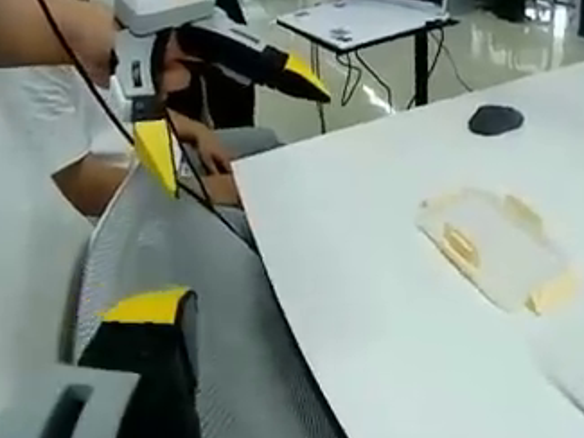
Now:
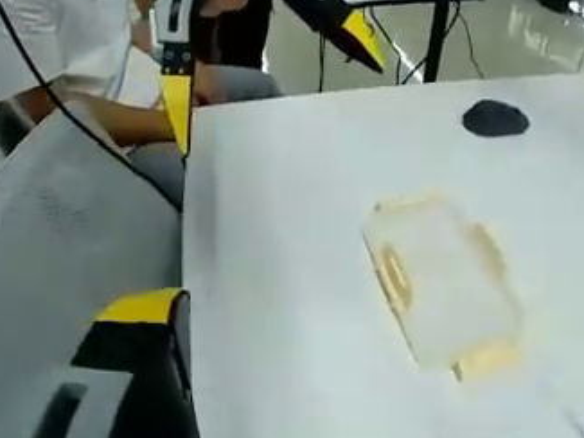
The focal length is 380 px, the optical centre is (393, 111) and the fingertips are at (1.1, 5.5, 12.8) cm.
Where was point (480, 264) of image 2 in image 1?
[520, 227]
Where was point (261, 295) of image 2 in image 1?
[350, 291]
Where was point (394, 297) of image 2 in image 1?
[462, 263]
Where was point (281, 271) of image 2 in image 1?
[360, 269]
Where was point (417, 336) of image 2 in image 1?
[490, 287]
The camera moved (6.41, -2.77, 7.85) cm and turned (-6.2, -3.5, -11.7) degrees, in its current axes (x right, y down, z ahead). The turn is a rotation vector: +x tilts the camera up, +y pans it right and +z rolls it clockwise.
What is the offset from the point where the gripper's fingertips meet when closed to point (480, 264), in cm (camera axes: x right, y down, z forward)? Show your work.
Match in image 1: (520, 227)
Lens distortion: noticeable, but triangulation still works here
Corrected for the turn = (520, 227) rotated by (6.2, 3.5, 11.7) degrees = (520, 211)
Parallax in y = 211 - 264 = -53 px
Pixels from centre = 211 - 111 = 100 px
Depth = (focal length * move down - pixels from centre * move ahead) / parallax = (380 * (-2.77) - 100 * 7.85) / (-53) = (-1052.6 - 785) / (-53) = -1837.6 / (-53) = 34.7 cm
Right of the camera: about 8.6 cm
Down from the camera: about 15.2 cm
Offset = (right, down, depth) - fingertips = (8.6, 15.2, 34.7) - (1.1, 5.5, 12.8) = (7.5, 9.7, 21.9) cm
Between the fingers? no
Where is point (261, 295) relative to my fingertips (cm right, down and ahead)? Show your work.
Match in image 1: (350, 291)
Lens distortion: too large to triangulate
Depth by eye: about 28.6 cm
Right of the camera: about -11.4 cm
Down from the camera: about 15.9 cm
Offset = (right, down, depth) - fingertips = (-11.4, 15.9, 28.6) - (1.1, 5.5, 12.8) = (-12.5, 10.4, 15.8) cm
Between the fingers? no
